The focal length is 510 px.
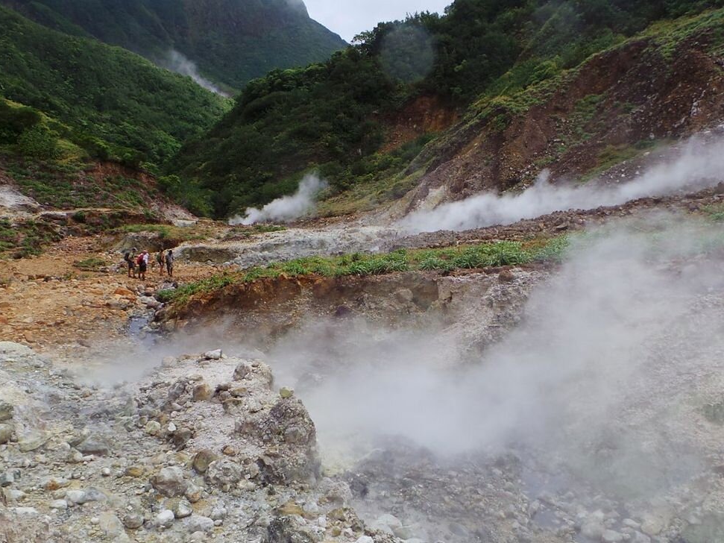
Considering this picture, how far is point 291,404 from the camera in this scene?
6.22m

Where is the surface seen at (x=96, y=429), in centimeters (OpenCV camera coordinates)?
(-317, 188, 614)

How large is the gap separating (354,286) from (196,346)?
10.4ft

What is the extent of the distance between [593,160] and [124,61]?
191 feet

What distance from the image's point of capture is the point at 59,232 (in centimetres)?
2011

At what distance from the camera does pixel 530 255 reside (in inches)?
395

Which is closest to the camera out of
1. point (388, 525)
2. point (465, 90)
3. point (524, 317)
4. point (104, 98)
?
point (388, 525)

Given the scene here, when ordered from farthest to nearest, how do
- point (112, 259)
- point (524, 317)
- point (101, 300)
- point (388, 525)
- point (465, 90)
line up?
point (465, 90), point (112, 259), point (101, 300), point (524, 317), point (388, 525)

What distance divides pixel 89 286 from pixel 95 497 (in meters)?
9.08

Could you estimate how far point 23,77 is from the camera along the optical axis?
4665cm

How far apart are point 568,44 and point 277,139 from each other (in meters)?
20.3

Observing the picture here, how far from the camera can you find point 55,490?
4811mm

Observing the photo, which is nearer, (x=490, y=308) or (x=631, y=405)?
(x=631, y=405)

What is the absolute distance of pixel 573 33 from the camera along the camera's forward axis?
81.6 ft

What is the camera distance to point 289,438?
583 centimetres

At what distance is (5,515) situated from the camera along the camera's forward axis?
4.01 meters

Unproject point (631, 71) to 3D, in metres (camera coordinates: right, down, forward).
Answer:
(9.95, -7.37, 18.69)

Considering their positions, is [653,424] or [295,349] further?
[295,349]

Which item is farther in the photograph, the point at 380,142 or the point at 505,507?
the point at 380,142

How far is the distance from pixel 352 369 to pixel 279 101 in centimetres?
3735

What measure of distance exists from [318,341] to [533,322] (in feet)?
12.2

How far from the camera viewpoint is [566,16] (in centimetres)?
2605

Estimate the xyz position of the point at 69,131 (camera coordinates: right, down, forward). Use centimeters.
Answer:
(-1653, -792, 2914)
